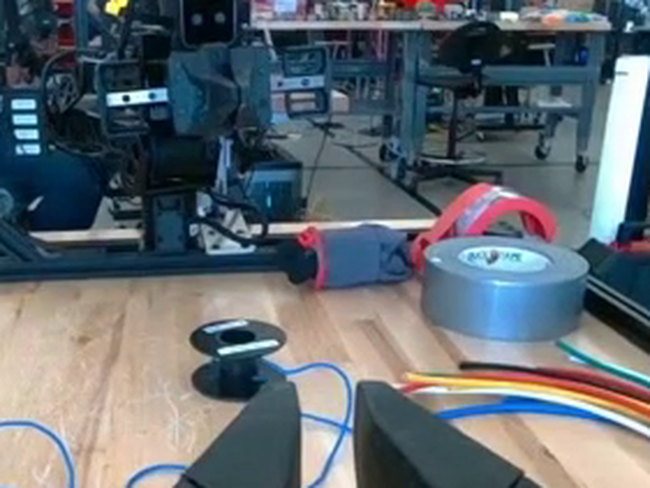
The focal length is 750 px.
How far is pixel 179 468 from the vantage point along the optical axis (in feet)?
1.327

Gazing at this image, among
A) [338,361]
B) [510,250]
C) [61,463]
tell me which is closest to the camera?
[61,463]

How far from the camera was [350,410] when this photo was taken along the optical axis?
18.54 inches

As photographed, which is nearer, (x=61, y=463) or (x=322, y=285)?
(x=61, y=463)

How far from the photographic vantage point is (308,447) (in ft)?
1.401

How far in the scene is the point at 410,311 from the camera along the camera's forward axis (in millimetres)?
641

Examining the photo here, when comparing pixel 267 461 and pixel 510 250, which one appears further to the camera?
pixel 510 250

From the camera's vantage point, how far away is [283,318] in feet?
2.005

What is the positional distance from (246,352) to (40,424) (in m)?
0.144

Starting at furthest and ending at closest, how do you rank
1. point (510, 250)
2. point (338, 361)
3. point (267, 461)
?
point (510, 250) > point (338, 361) > point (267, 461)

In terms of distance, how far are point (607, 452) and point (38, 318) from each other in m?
0.431

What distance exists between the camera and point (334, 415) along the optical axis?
1.522 feet

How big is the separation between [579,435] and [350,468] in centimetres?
14.4

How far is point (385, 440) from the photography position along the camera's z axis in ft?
0.282

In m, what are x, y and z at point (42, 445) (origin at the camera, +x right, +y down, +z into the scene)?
(-0.165, 0.117, 0.415)

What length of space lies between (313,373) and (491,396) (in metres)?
0.120

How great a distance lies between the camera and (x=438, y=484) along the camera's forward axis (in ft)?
0.237

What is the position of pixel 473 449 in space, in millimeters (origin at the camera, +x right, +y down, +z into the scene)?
(16, 22, 81)

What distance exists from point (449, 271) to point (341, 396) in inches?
6.97

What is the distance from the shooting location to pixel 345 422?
458mm

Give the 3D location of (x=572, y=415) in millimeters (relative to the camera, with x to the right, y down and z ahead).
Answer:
(154, 108, 477)

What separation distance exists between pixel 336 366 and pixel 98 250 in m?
0.335

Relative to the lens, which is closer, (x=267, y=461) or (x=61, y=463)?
(x=267, y=461)
